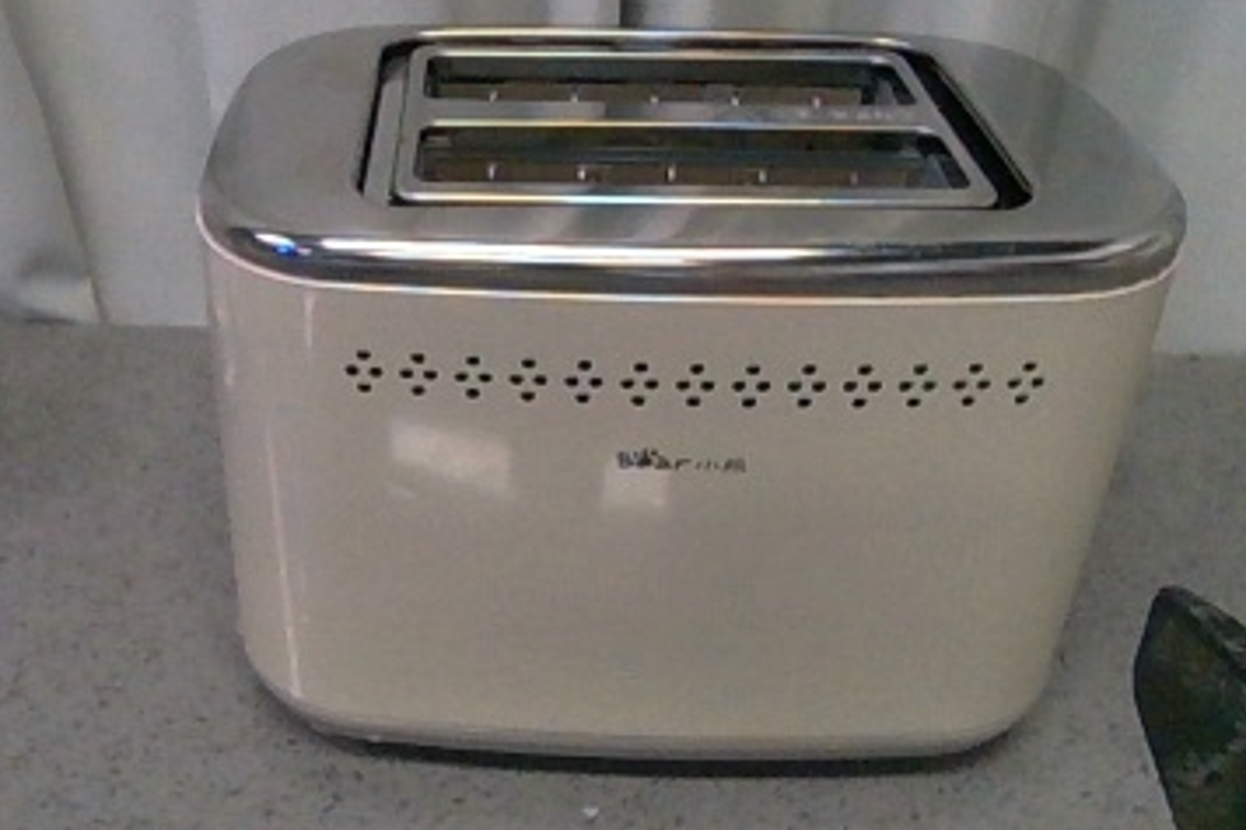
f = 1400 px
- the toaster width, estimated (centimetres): 23.3
